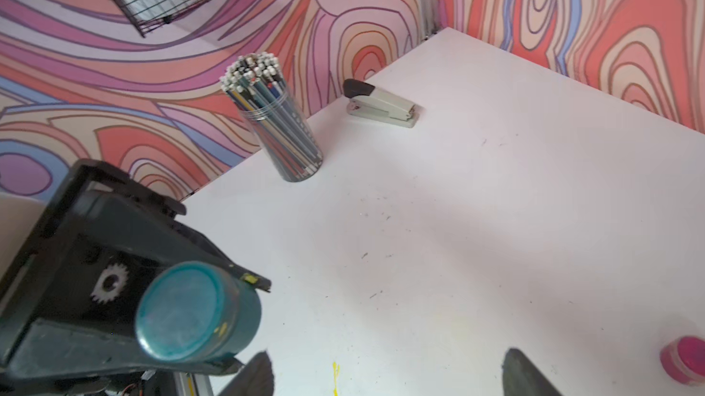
**Guess how far the small pink paint jar is from the lens. Roughly is fine.**
The small pink paint jar sits 282 millimetres from the camera.

**Still short of the lid at 180,307 after the jaws advance 10 millimetres straight ahead? (Y/N)**
Y

**Is the lid at 180,307 sitting left or right of the fingertips?**
To bring the tool in line with the lid at 180,307, nudge it left.

**To center the gripper on the small pink paint jar, go left or right?**
To grasp the small pink paint jar, the jaws have to slide right.

